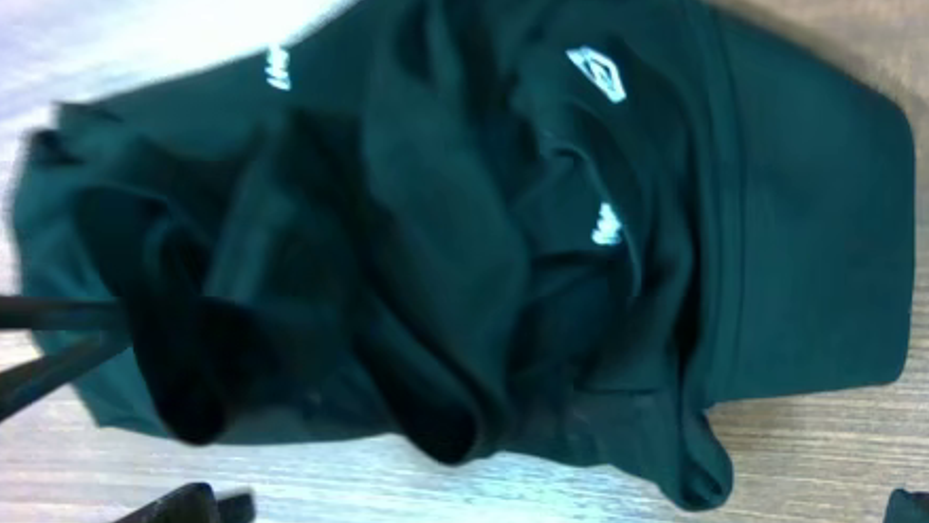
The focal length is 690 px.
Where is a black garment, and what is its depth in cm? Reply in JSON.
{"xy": [504, 225], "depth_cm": 22.4}
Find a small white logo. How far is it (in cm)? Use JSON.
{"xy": [589, 60], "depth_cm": 20.7}
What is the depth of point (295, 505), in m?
0.343
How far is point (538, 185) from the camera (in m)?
0.220
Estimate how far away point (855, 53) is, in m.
0.225
